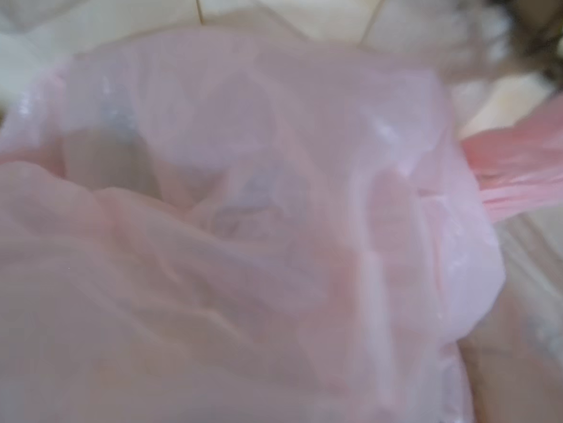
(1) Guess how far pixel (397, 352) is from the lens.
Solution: 0.074 m
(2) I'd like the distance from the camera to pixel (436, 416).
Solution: 0.067 m
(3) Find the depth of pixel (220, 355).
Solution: 0.084 m
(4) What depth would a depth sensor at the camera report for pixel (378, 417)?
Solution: 0.066 m
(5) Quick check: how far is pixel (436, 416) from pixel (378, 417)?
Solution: 0.013 m
